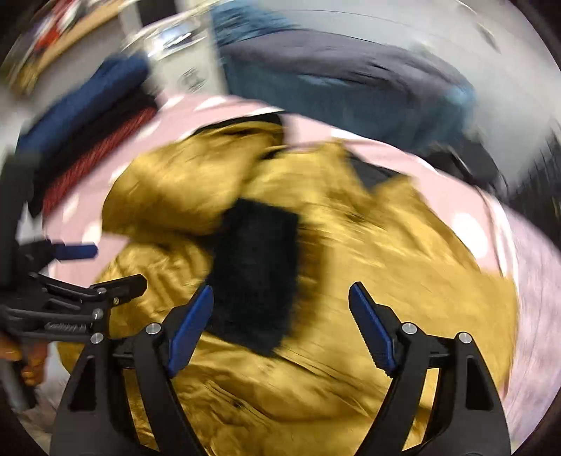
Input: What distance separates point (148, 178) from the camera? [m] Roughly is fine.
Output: 0.19
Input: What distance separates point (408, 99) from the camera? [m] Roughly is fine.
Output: 0.56
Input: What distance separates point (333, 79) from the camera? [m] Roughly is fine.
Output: 0.73
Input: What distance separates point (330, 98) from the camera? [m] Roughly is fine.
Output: 0.81
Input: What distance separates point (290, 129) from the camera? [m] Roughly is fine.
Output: 0.39
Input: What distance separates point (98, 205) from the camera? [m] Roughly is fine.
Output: 0.34
